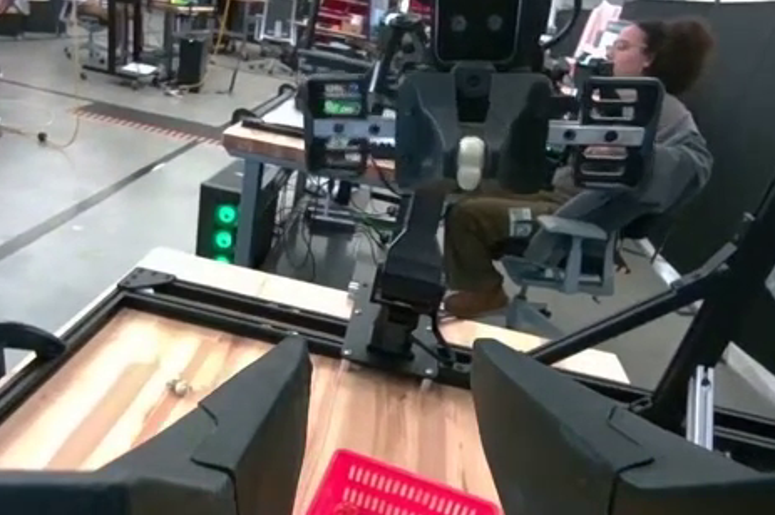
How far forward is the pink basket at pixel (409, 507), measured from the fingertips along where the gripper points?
11.5 inches
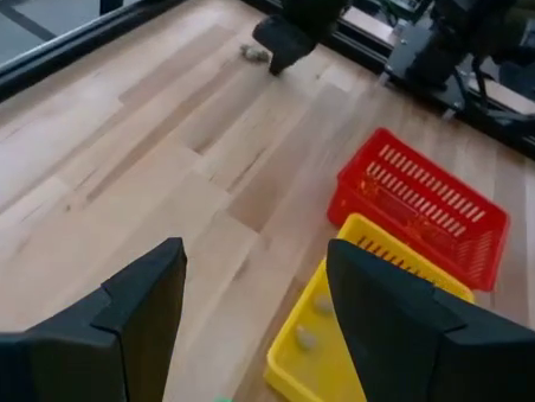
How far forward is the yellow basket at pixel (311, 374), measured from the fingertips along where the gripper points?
5.0 inches
